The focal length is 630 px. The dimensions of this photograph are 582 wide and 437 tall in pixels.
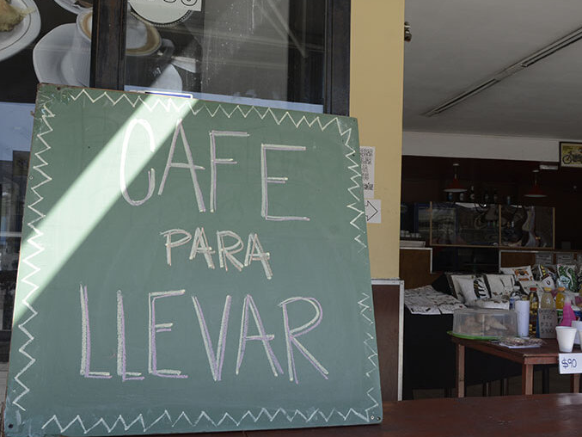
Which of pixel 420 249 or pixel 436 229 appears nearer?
pixel 420 249

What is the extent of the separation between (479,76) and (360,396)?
220 inches

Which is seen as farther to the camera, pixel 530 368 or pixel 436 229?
pixel 436 229

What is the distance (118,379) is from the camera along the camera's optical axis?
128 cm

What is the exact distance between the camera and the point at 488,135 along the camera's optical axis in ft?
30.7

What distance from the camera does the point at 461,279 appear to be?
5620 millimetres

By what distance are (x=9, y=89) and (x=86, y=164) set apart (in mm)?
2307

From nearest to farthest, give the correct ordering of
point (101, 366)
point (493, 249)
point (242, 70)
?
point (101, 366) < point (242, 70) < point (493, 249)

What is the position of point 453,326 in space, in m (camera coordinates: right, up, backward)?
(1.06, -0.70, -4.01)

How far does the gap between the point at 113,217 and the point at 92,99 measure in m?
0.27

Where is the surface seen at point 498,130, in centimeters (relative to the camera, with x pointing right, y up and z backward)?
(303, 129, -900)

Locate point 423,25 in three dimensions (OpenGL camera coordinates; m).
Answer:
(1.07, 1.55, -5.01)

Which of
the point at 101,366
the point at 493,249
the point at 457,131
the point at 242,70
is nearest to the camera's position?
the point at 101,366

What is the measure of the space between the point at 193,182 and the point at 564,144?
927cm

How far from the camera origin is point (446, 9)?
467cm

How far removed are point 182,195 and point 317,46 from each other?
2.34 feet

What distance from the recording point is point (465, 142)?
369 inches

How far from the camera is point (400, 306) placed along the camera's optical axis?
3.27 m

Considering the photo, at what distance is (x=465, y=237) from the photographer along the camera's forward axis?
1175 centimetres

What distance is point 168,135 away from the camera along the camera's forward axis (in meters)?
1.44

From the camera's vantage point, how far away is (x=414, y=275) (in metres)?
9.63

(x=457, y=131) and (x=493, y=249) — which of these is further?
(x=493, y=249)

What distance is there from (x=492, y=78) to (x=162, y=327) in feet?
19.3
